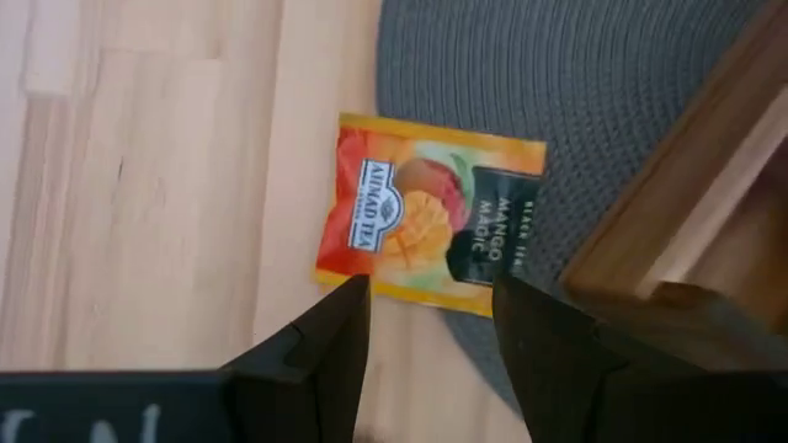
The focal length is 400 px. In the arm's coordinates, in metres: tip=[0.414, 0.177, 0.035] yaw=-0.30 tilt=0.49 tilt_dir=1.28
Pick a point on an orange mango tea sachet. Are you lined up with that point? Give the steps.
Orange mango tea sachet: pixel (425, 217)
Spot straight below the gripper: (425, 291)
Error right in the picture ≈ 0.000 m
Error up in the picture ≈ 0.026 m
Picture right, in the arm's axes = (cos(yaw), sin(yaw)) = (cos(-0.30), sin(-0.30)) = (0.955, -0.296)
Picture up, in the arm's axes = (-sin(yaw), cos(yaw)) = (0.296, 0.955)
Move = error right · picture right + error up · picture up = 0.000 · (0.955, -0.296) + 0.026 · (0.296, 0.955) = (0.008, 0.025) m
New position = tip + move = (0.414, 0.177) + (0.008, 0.025) = (0.422, 0.202) m
Distance to move = √(0.008² + 0.025²) = 0.026 m
Lined up (within 0.02 m)? 0.026 ≥ 0.02, so no
